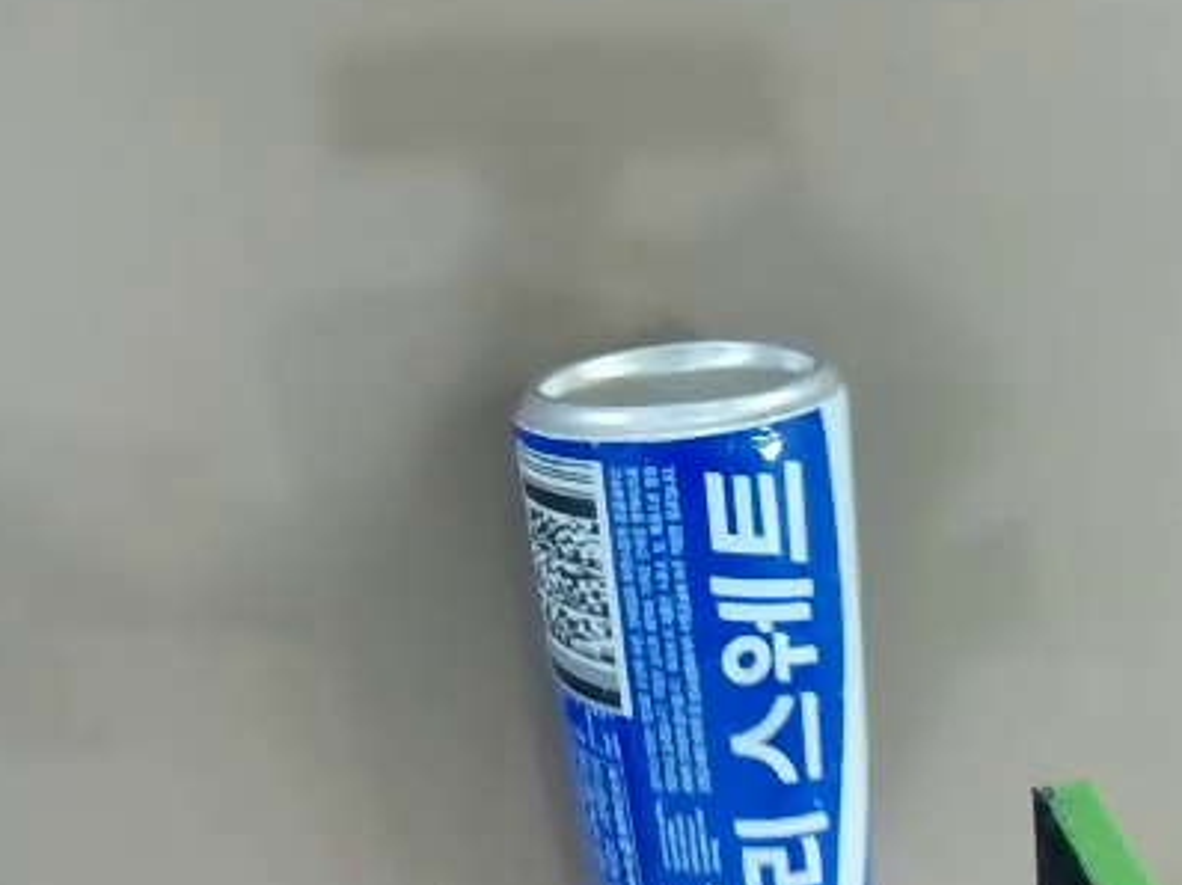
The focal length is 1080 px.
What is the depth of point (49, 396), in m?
0.16
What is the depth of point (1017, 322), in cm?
20.2
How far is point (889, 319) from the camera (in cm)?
19.5
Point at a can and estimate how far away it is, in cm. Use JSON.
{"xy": [684, 470], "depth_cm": 15.0}
